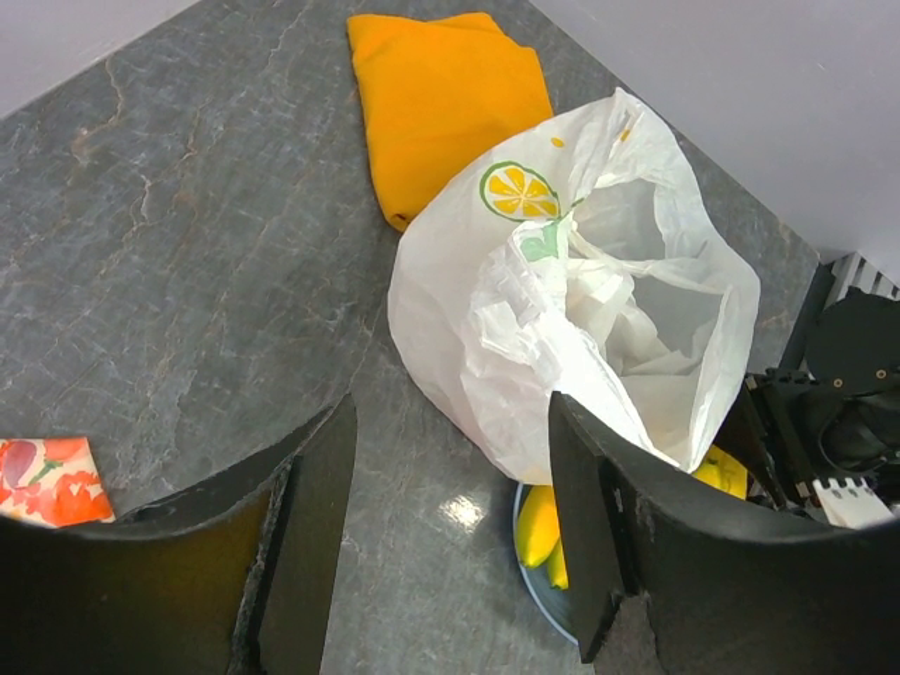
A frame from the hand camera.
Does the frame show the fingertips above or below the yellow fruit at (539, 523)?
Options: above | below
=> above
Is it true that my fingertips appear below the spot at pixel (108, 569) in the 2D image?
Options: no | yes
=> no
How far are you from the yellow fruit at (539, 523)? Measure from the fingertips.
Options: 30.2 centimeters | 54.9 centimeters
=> 30.2 centimeters
